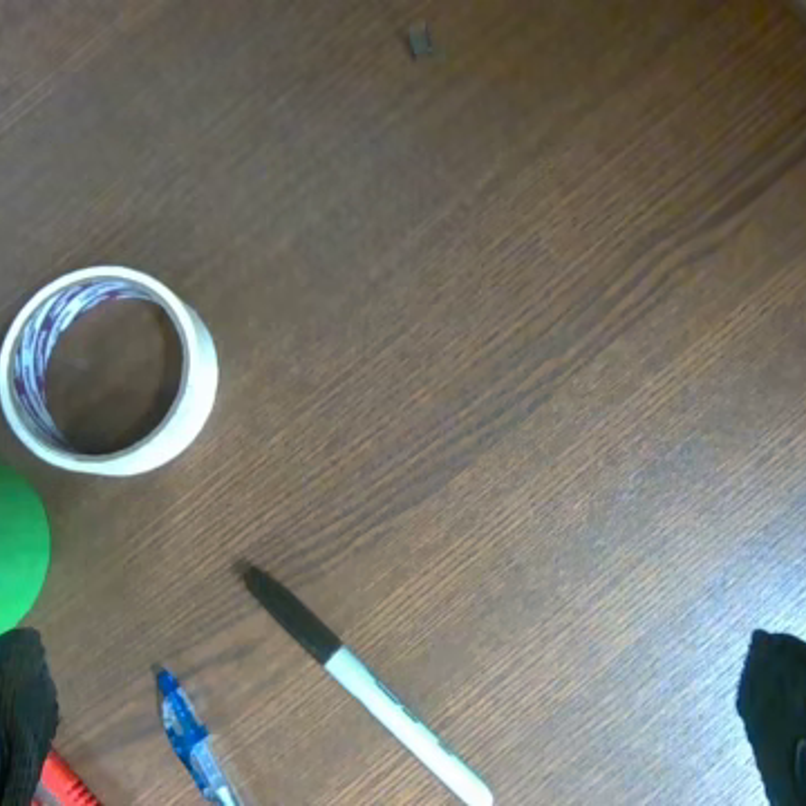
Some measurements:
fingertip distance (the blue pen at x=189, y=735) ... 25 centimetres
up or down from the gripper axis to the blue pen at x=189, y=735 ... down
